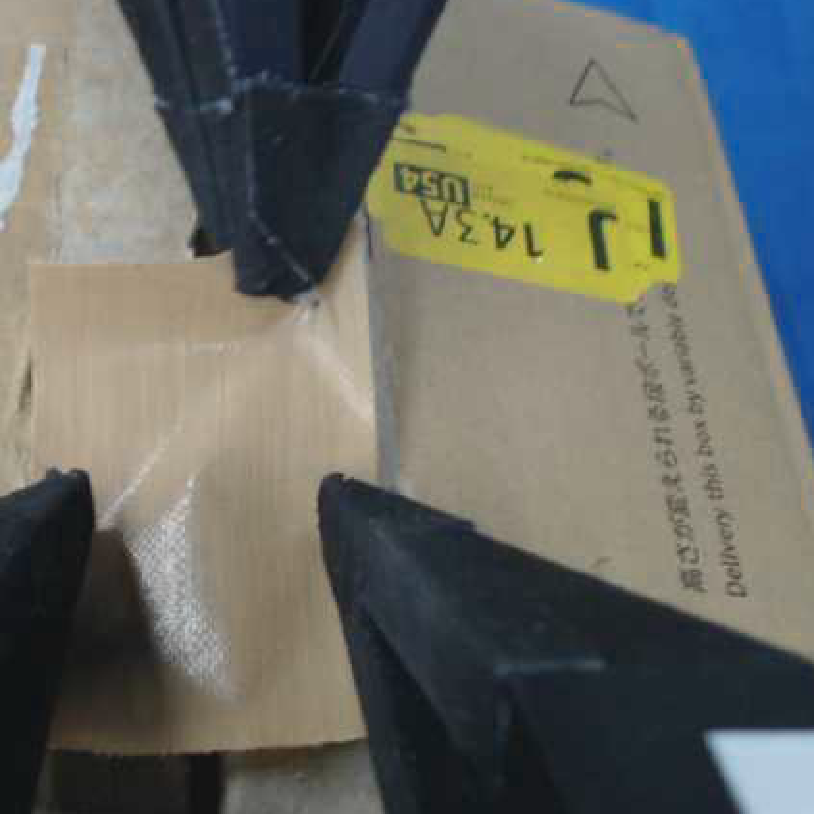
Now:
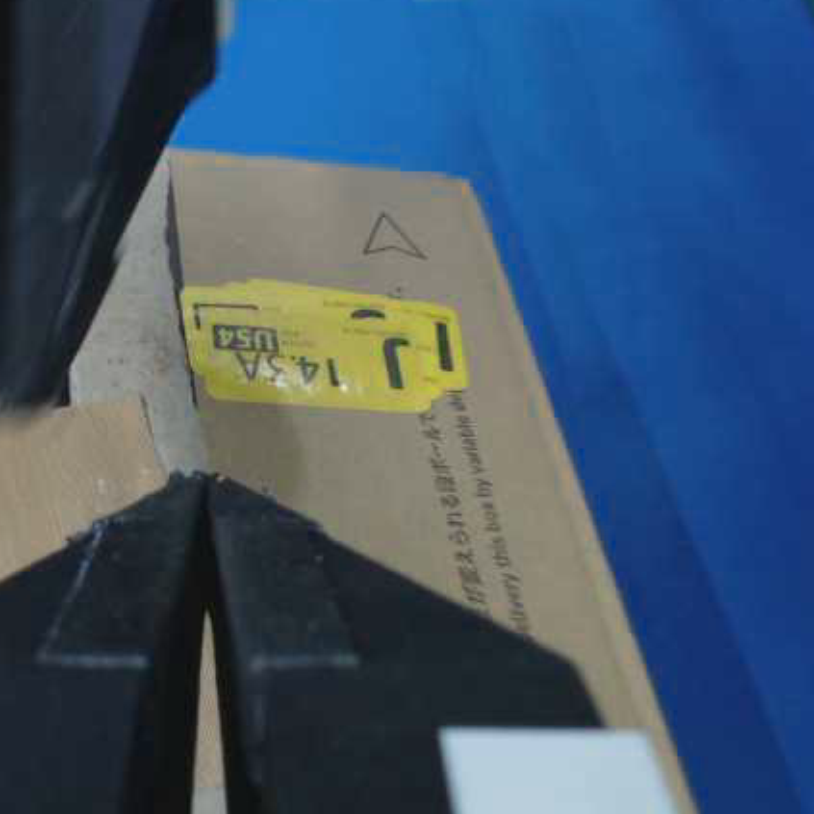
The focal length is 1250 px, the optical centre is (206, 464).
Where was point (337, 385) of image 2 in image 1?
[534, 257]
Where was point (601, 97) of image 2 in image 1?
out of view
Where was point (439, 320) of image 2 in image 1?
[652, 196]
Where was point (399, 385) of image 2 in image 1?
[604, 267]
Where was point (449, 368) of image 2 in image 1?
[661, 255]
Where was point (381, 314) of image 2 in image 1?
[587, 179]
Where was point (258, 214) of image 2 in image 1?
[449, 44]
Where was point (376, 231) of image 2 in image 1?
[583, 80]
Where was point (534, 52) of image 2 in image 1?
out of view
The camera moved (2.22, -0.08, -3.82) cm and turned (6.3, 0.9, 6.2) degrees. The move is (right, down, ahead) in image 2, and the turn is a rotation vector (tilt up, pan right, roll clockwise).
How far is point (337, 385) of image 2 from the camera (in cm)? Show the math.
Match in image 1: (534, 257)
Lens distortion: small
With the camera's turn undone = (534, 257) rotated by (-6.3, -0.9, -6.2) degrees = (492, 364)
Shift in x = 492 - 337 = 155 px
Pixels from centre = 492 - 206 = 286 px
Depth = (focal length * move right - pixels from centre * move ahead) / shift = (1250 * 2.22 - 286 * (-3.82)) / 155 = (2775 - (-1092.52)) / 155 = 3867.52 / 155 = 25.0 cm
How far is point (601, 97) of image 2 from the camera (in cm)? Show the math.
Match in image 1: out of view, so can't triangulate
Estimated depth ≈ 51.7 cm
